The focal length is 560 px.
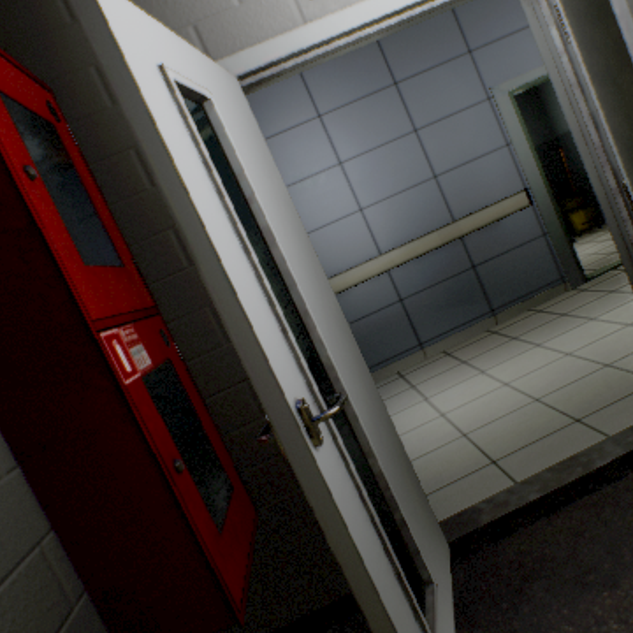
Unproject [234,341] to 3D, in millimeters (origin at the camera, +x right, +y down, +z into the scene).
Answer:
(-183, 58, 1310)

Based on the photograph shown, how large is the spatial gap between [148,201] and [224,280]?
110 cm

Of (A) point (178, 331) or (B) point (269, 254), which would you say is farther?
(A) point (178, 331)

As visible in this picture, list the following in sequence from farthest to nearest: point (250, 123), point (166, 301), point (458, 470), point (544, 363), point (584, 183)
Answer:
point (584, 183) → point (544, 363) → point (458, 470) → point (166, 301) → point (250, 123)

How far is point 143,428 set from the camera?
1.35 m

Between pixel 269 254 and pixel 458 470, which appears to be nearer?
pixel 269 254

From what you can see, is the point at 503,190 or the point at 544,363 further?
the point at 503,190

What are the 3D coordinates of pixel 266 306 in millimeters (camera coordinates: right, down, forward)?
(-122, -25, 1435)

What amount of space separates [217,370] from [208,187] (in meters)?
1.05

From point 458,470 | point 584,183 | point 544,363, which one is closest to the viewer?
point 458,470

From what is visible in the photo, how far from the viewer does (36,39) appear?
2173 millimetres

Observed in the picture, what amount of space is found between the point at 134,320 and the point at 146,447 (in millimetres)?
460

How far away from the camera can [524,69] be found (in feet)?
17.9

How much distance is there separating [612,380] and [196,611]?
2688mm

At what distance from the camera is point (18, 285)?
1325 mm

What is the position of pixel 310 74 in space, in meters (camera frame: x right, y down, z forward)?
(-0.04, -2.31, 5.38)

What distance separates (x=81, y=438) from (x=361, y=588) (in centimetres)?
75

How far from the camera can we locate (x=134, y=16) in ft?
4.59

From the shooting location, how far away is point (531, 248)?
5592 mm

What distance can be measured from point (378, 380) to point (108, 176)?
386 cm

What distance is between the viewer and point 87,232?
1.62 meters

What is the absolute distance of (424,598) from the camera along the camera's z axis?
69.5 inches

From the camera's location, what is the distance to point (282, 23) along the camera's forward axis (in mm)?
2201
